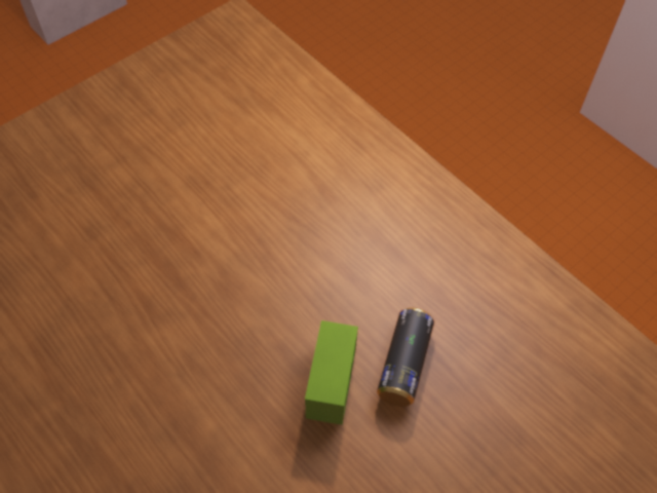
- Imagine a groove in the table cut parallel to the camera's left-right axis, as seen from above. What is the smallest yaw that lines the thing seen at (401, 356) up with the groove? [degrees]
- Approx. 73°
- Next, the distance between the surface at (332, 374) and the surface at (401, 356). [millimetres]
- Approx. 104 millimetres
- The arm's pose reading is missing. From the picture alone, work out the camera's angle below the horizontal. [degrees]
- Approx. 57°
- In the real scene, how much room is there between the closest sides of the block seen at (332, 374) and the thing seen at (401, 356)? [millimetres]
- Approx. 39 millimetres
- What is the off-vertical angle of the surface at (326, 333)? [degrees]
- Approx. 90°
